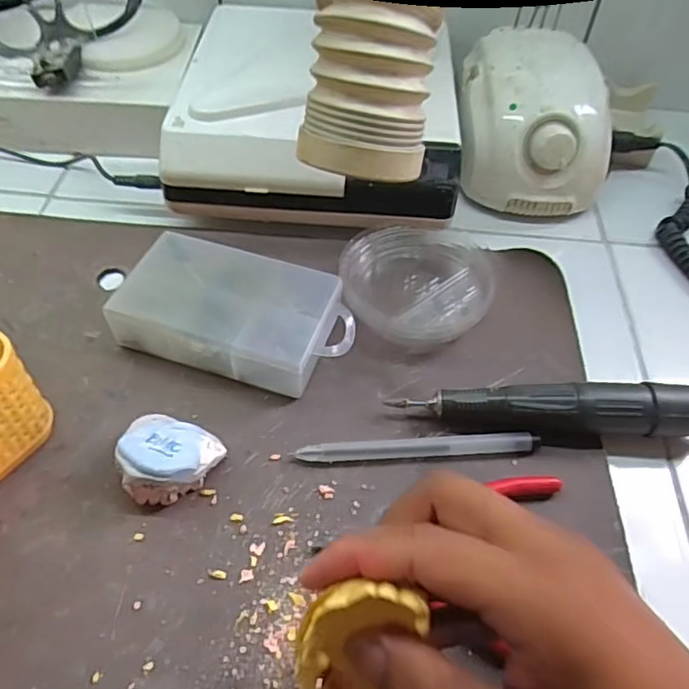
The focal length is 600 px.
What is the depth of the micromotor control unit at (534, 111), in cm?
45.2
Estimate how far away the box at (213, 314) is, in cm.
35.0
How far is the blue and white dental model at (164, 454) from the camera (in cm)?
29.6
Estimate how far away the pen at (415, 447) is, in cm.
31.4
